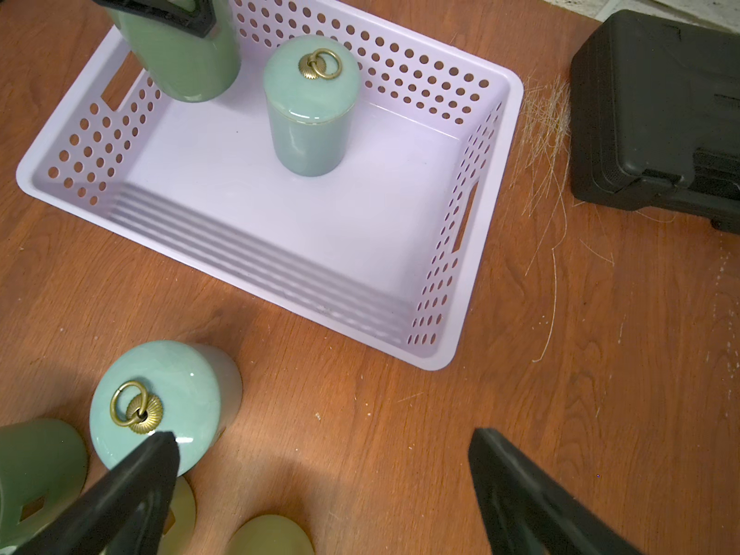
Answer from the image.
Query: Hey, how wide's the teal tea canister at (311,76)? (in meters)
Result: around 0.073 meters
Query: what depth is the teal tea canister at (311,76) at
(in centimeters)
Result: around 24.1 centimeters
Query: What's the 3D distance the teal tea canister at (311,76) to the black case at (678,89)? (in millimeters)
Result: around 366 millimeters
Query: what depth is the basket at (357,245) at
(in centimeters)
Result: around 31.2 centimeters
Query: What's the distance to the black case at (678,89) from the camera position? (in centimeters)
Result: around 30.6 centimeters
